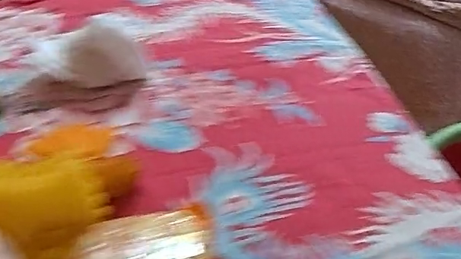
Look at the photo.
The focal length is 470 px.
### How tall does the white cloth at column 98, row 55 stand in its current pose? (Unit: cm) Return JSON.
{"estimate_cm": 5.1}

